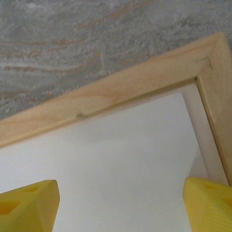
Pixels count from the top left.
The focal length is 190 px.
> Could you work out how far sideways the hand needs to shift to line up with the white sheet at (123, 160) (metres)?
My estimate is 0.002 m right.
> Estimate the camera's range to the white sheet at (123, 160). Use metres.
0.117 m.
